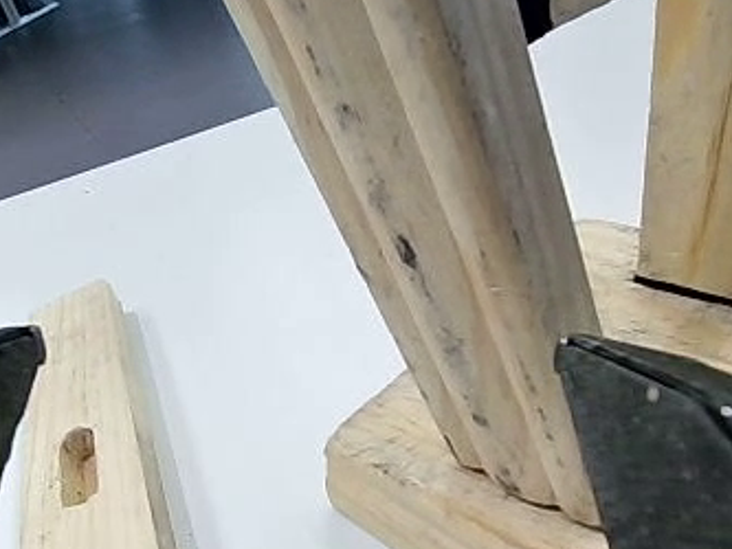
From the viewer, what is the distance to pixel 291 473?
19.3cm

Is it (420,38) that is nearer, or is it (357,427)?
(420,38)

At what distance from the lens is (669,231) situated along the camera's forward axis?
19.8cm

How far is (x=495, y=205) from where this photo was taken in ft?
0.32

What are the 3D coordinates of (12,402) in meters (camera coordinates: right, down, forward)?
(-0.048, 0.017, 0.085)

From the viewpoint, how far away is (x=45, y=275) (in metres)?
0.32

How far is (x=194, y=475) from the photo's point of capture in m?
0.20

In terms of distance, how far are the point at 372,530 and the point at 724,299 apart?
11.8 cm

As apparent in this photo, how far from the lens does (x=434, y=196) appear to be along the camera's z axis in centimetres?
10.1

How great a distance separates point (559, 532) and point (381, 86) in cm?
9.7

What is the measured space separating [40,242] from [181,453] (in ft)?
0.67

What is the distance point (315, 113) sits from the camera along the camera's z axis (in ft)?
0.34

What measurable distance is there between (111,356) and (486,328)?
150 millimetres

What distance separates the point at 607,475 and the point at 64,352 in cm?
19.6

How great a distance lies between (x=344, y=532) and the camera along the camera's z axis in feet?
0.57

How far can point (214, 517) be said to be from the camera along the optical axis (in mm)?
183

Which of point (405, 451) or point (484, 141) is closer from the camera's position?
point (484, 141)

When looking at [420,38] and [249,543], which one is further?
[249,543]

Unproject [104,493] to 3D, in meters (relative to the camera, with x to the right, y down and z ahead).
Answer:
(-0.068, 0.057, 0.165)

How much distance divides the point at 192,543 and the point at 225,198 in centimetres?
22.7

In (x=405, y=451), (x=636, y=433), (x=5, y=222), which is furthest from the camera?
(x=5, y=222)

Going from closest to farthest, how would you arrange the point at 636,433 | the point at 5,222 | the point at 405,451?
the point at 636,433, the point at 405,451, the point at 5,222

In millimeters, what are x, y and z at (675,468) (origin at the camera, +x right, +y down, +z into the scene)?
(31, 20, 69)
